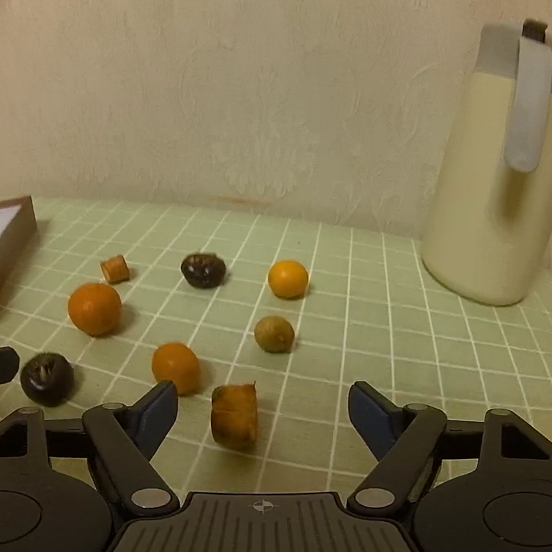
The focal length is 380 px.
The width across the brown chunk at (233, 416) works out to 2.6 cm.
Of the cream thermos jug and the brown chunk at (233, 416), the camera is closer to the brown chunk.
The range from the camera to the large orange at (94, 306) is 26.6 cm.
